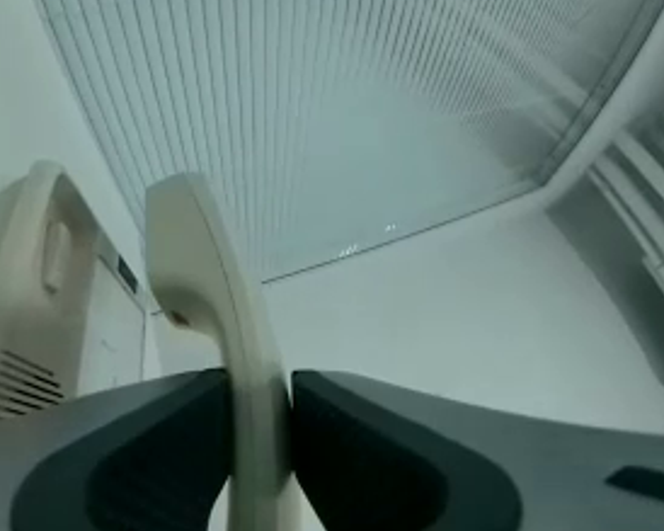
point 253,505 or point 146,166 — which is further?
point 146,166

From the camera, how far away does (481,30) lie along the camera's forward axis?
0.647m

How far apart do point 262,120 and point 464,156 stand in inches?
27.03

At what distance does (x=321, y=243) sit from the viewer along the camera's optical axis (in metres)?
1.152

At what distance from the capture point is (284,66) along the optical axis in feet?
1.769

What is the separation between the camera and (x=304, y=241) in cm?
109.1

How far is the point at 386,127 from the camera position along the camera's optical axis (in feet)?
2.603

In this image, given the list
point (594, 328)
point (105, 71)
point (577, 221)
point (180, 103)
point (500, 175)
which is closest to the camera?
point (105, 71)

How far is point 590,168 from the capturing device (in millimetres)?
1620

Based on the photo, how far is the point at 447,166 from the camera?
1.064 meters

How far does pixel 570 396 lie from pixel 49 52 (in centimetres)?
185.4

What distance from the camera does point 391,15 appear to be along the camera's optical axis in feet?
1.756

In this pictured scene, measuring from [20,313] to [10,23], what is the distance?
0.319 meters

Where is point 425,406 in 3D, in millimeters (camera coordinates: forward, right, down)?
(86, 22, 33)

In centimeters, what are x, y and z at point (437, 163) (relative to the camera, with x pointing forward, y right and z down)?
(102.5, 31.0, -28.4)

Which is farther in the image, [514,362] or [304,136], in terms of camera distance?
[514,362]

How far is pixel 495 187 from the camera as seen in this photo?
137.9 centimetres

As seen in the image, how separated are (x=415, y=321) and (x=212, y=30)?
111.9 cm

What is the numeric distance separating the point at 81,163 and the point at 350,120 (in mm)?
523

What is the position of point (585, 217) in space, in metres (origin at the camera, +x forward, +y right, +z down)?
(1.831, 1.375, -0.210)

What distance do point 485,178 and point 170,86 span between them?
112.0 cm

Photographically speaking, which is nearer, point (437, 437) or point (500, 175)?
point (437, 437)

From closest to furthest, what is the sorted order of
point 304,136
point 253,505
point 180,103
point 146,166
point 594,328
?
point 253,505
point 180,103
point 146,166
point 304,136
point 594,328
